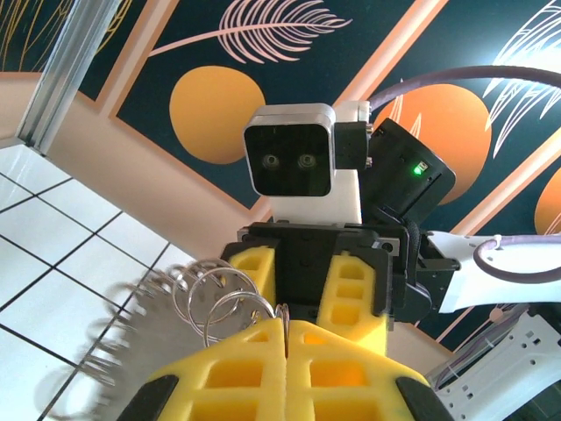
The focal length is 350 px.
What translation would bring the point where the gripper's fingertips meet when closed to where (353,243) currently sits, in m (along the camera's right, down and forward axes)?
(0.036, -0.019, 0.077)

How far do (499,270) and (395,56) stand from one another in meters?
0.43

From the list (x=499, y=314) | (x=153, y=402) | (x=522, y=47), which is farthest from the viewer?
(x=499, y=314)

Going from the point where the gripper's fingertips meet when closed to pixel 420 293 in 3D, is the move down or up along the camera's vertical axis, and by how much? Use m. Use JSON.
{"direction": "down", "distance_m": 0.027}

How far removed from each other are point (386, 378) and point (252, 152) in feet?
0.43

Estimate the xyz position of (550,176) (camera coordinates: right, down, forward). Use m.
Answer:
(0.519, -0.068, 0.654)

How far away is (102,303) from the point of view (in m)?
0.45

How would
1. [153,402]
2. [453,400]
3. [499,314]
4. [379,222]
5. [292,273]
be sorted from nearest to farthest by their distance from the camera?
[153,402] → [292,273] → [379,222] → [453,400] → [499,314]

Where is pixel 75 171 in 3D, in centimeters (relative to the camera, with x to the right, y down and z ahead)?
(-40.2, -8.1, 68.1)

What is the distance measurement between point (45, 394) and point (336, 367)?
1.235 feet

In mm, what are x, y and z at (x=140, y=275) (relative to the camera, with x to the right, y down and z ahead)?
(-211, 97, 528)

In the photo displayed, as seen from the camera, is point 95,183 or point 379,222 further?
point 95,183

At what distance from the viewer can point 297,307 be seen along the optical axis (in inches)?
7.81

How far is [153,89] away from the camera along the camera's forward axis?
0.62 meters

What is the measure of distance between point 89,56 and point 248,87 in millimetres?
279

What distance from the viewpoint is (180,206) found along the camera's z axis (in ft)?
2.31

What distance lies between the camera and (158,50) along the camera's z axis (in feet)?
1.96

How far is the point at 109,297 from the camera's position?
1.512 ft

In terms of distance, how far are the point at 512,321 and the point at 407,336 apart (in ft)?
0.72

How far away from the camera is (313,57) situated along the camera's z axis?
593 mm

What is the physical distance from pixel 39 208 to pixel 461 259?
0.55 m

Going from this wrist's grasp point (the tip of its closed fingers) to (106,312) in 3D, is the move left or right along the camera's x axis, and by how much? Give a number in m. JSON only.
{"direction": "left", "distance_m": 0.222}

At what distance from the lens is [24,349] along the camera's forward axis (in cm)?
34.6

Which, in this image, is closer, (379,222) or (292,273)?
(292,273)

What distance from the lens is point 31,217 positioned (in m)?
0.48

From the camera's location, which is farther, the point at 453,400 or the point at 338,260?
the point at 453,400

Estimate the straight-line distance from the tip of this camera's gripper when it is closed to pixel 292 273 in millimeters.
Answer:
102
